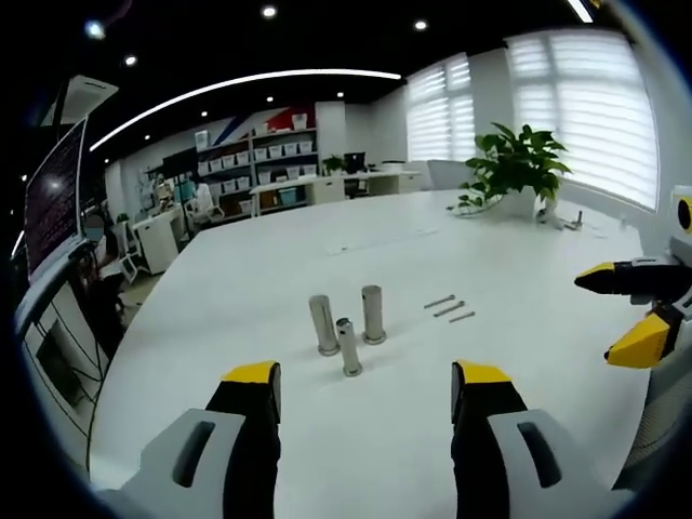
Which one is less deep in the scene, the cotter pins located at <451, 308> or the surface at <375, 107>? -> the cotter pins located at <451, 308>
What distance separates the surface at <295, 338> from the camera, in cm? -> roughly 25.4 cm
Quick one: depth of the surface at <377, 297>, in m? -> roughly 0.220 m
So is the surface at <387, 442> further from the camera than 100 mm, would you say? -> yes
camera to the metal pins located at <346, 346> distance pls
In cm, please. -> roughly 18.8 cm
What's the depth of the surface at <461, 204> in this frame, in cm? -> roughly 67.1 cm
